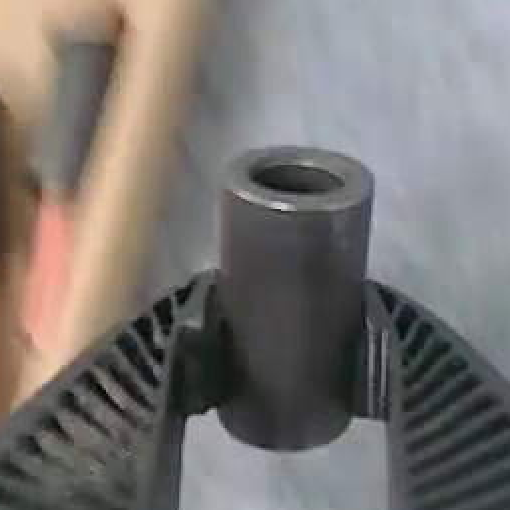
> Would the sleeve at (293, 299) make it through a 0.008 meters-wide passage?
Nope.
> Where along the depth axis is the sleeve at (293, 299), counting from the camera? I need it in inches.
I'd say 4.3 inches.
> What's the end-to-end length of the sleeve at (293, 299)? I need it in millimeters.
Somewhere around 40 millimeters.
